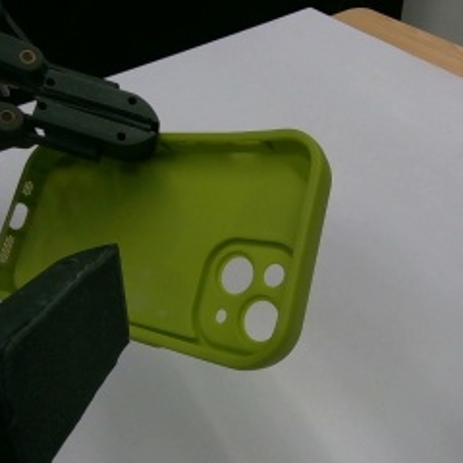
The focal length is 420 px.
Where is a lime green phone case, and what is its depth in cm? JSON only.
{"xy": [211, 211], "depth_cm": 14.9}
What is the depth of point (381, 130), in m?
0.40
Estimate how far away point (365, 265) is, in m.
0.29
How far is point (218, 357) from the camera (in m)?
0.13
